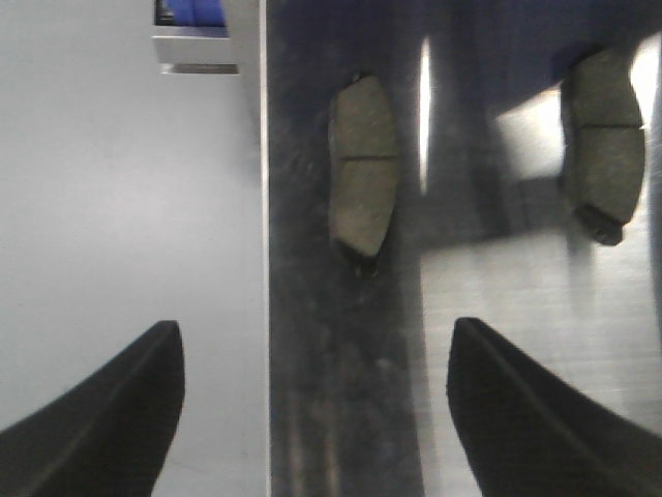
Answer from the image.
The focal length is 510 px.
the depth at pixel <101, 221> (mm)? around 1006 millimetres
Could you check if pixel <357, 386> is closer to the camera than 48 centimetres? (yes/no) yes
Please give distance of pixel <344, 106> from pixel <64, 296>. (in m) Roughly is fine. around 0.87 metres
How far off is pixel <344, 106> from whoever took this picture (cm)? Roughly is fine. around 28 centimetres
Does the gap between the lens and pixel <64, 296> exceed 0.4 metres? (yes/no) yes
